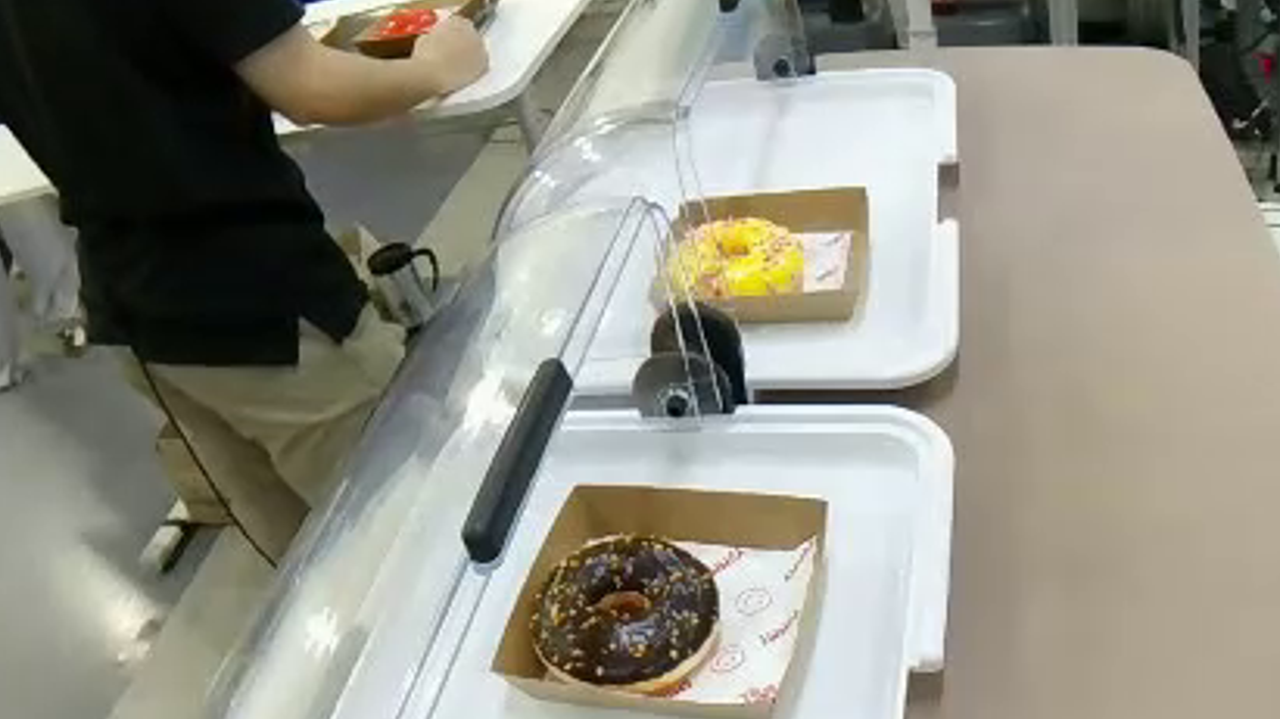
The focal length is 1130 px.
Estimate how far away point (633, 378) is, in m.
0.680
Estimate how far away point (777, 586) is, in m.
0.563
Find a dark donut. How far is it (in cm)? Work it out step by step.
Position in the image: (627, 614)
Opposite edges: (537, 611), (717, 611)
Size in the image = 717 − 537 = 180 px
Actual size ≈ 9.0 cm
Depth = focal length × actual size / size in the image = 1130 × 9.0 / 180 = 56.5 cm
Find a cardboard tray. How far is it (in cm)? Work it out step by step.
Position in the image: (745, 521)
Opposite edges: (524, 582), (818, 615)
Size in the image = √((818 − 524)² + (615 − 582)²) = 296 px
Actual size ≈ 14.9 cm
Depth = focal length × actual size / size in the image = 1130 × 14.9 / 296 = 56.9 cm
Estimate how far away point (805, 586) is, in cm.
56.1
